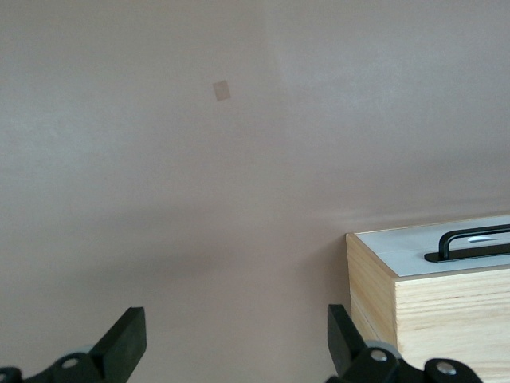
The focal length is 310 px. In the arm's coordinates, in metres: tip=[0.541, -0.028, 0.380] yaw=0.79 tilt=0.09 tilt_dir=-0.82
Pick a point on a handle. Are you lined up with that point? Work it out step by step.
Handle: pixel (443, 254)
Going straight down, the gripper lands at: (252, 192)
Error right in the image ≈ 0.251 m
Error up in the image ≈ -0.061 m
Image right, in the arm's axes = (cos(yaw), sin(yaw)) = (cos(0.79), sin(0.79)) = (0.704, 0.710)
Image up, in the arm's axes = (-sin(yaw), cos(yaw)) = (-0.710, 0.704)
Move = error right × image right + error up × image up = 0.251 × (0.704, 0.710) + (-0.061) × (-0.710, 0.704) = (0.220, 0.135) m
Goal = tip + move = (0.541, -0.028) + (0.220, 0.135) = (0.761, 0.107) m
Distance to move = √(0.220² + 0.135²) = 0.258 m
Lined up (within 0.02 m)? 0.258 ≥ 0.02, so no
